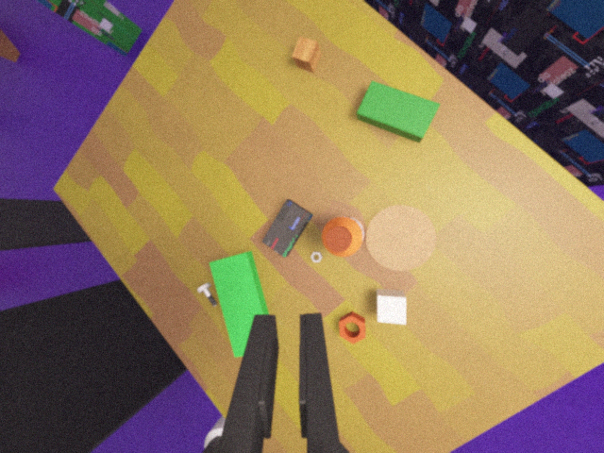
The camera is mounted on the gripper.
depth check: the surface at column 236, row 250 vs the coaster near column 401, row 238, which is farther
[A] the coaster near column 401, row 238
[B] the surface at column 236, row 250
[B]
What is the Euclidean distance between the bottle near column 343, row 236 and the coaster near column 401, row 238?
[A] 133 mm
[B] 69 mm
[A]
What distance separates the block near column 391, row 306 from the camera?
[A] 1000 mm
[B] 595 mm
[C] 354 mm
[D] 1681 mm
[C]
Let me know the depth of the surface at column 85, row 166.
[A] 359 mm
[B] 155 mm
[C] 546 mm
[D] 236 mm
[C]
Of the box near column 287, row 227 and the bottle near column 343, row 236, which has the smaller depth?
[A] the bottle
[B] the box
[A]
